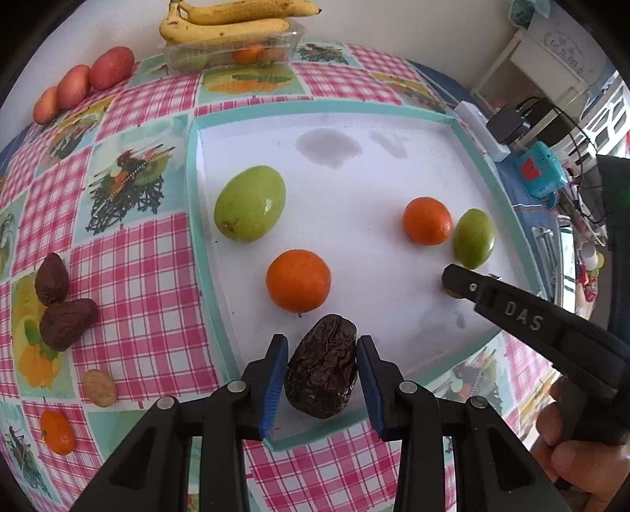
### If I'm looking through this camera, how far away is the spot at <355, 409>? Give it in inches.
5.3in.

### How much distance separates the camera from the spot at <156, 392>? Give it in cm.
11.6cm.

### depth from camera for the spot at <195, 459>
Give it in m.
0.108m.

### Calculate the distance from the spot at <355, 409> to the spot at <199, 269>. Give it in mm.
123mm.

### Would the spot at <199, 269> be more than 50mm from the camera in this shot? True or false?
True.

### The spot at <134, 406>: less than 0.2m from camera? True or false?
True.

